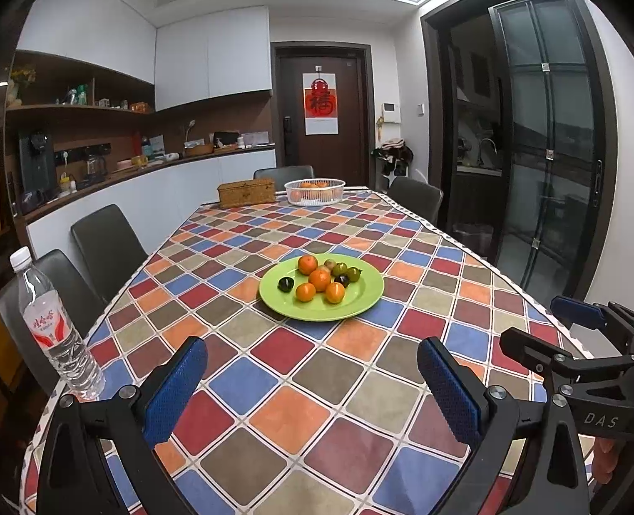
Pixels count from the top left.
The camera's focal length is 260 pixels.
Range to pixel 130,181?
117.4 centimeters from the camera.
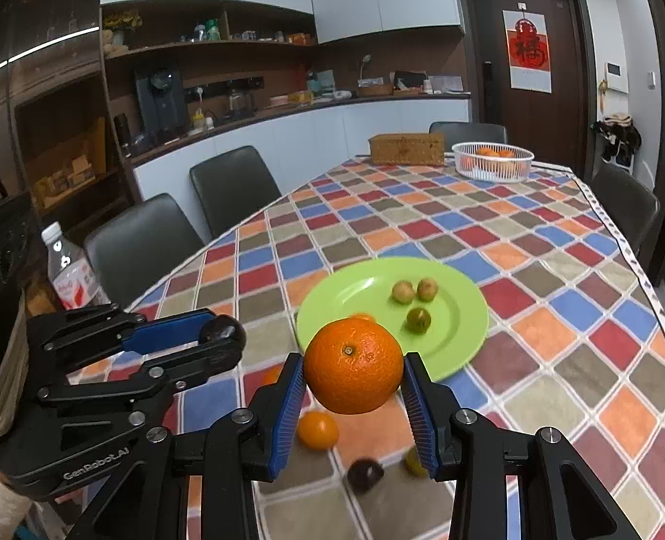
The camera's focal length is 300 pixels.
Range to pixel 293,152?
154.7 centimeters from the camera.
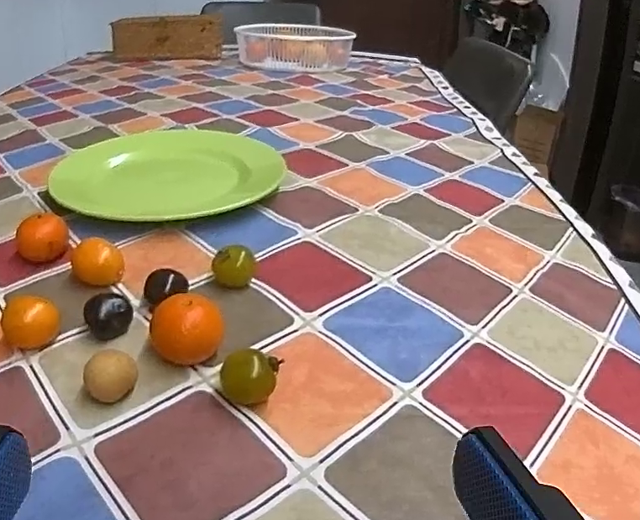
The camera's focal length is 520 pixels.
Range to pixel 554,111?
193.7 centimeters from the camera.
